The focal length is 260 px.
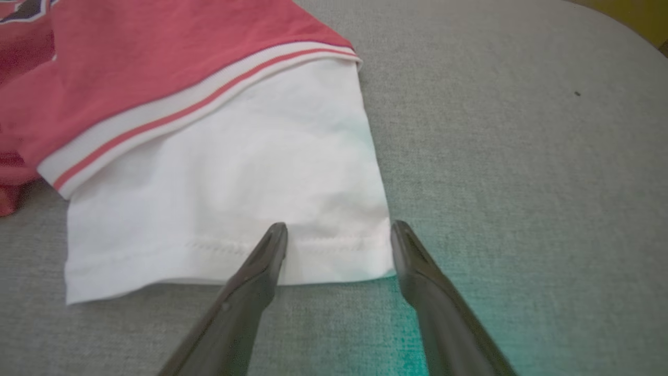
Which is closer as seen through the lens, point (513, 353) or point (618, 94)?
point (513, 353)

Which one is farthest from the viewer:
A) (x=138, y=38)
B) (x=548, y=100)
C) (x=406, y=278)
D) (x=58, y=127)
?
(x=548, y=100)

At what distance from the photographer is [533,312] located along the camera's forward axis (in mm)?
102

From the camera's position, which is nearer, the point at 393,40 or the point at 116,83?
the point at 116,83

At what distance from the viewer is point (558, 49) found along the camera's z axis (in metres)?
0.189

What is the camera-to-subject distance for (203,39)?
139 mm

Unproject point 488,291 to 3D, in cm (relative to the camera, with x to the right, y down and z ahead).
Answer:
(6.3, 3.4, 10.5)

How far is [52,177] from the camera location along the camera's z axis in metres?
0.102

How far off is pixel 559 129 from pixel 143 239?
0.721 ft

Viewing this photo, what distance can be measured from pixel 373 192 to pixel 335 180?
17mm

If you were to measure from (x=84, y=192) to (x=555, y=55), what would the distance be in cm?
30.2

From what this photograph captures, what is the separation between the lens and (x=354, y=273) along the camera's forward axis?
0.342 feet

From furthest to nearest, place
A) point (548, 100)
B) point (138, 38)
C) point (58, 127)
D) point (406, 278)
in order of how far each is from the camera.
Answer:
point (548, 100) > point (138, 38) > point (58, 127) > point (406, 278)

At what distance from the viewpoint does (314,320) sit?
0.099m

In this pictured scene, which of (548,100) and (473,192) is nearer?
(473,192)

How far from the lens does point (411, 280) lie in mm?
81

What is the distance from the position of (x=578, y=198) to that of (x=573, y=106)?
0.073 metres

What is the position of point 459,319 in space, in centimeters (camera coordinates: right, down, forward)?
(3.2, 2.8, 6.5)

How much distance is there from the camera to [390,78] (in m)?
0.157

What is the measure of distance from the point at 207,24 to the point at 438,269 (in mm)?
172

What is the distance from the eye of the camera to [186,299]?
0.100 m

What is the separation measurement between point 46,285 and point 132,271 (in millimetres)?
43

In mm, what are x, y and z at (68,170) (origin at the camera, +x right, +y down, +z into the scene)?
(-111, -16, 103)
